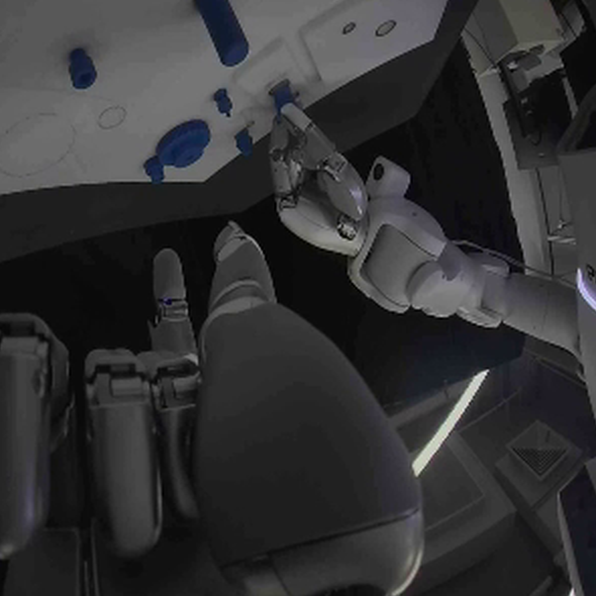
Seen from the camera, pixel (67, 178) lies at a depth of 19.9 centimetres.
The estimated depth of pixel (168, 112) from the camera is 21.9 centimetres.
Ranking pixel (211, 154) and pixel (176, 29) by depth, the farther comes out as pixel (211, 154).
